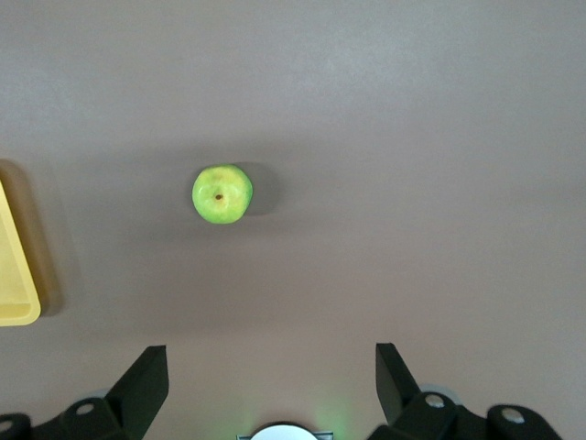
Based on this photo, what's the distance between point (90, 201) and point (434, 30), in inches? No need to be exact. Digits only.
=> 21
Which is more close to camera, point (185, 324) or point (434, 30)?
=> point (434, 30)
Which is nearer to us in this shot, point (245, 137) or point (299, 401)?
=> point (245, 137)
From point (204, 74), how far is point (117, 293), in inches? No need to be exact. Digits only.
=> 15
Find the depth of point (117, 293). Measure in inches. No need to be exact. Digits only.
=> 23
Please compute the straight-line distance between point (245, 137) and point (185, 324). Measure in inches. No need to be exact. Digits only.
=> 13
